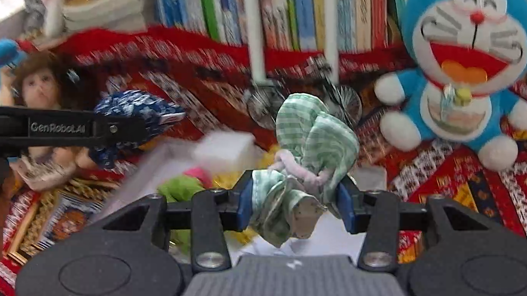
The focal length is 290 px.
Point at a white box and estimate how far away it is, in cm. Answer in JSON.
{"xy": [221, 152], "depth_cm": 30.2}
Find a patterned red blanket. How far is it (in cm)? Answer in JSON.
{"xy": [471, 171], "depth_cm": 31.2}
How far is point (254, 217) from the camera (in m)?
0.12
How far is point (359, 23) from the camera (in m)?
0.41
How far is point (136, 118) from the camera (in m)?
0.18
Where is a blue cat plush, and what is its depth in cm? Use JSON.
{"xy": [463, 55], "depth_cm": 26.3}
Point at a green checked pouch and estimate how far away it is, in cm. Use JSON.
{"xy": [313, 144], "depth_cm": 13.2}
